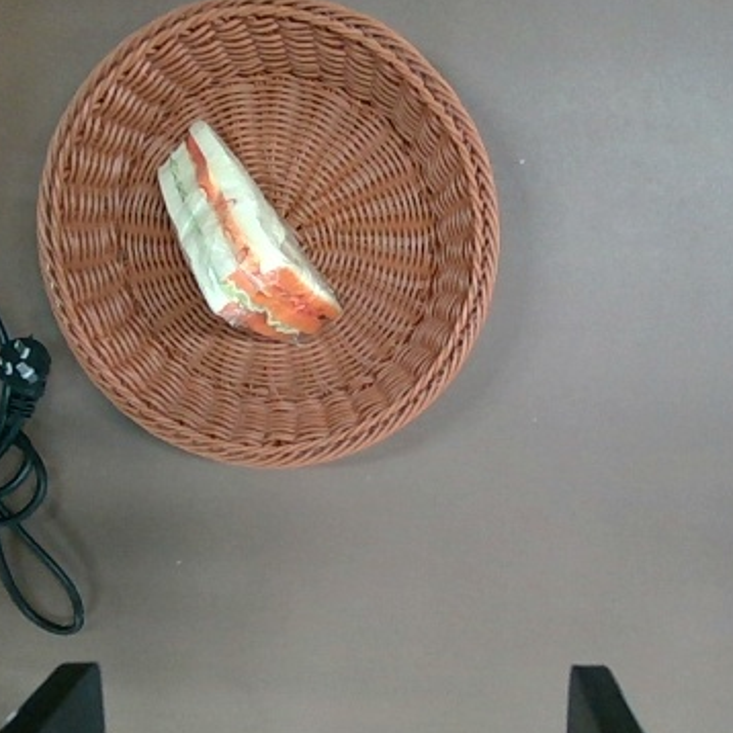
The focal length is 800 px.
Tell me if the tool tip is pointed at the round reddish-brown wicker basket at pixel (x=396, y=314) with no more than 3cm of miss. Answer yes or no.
no
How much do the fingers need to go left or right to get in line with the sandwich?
Lining my fingers up with the sandwich takes a sideways move of 7.1cm to the left.
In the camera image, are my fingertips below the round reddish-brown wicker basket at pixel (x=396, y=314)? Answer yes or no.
Yes.
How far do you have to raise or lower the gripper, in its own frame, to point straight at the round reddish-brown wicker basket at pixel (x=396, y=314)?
The up/down move of the end effector in its own frame that lines it up with the round reddish-brown wicker basket at pixel (x=396, y=314) is 6.3cm up.
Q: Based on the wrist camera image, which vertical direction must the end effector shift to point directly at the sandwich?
In the wrist camera image, pointing straight at the sandwich requires the gripper to move up.
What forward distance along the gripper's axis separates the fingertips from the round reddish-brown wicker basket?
Along where the gripper points, the separation between its tips and the round reddish-brown wicker basket is 39.8cm.
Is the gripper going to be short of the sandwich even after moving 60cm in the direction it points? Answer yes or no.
no
